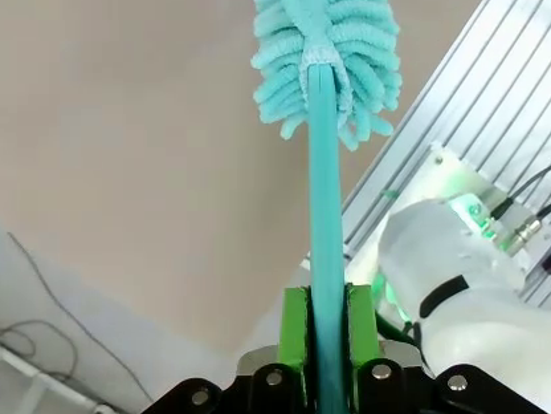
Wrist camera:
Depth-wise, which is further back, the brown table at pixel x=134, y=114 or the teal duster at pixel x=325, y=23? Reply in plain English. The farther one is the brown table.
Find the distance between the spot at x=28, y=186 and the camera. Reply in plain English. The depth is 475 mm.
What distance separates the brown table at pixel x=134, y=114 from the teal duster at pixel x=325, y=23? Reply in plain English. About 300 mm apart.
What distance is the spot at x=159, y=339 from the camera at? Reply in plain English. 1636 mm from the camera.
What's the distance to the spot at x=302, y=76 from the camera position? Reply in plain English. 187 mm.
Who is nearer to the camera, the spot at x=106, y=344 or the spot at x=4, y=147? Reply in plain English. The spot at x=4, y=147 is nearer.
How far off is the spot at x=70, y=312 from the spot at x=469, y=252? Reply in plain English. Around 1516 mm, point to point.
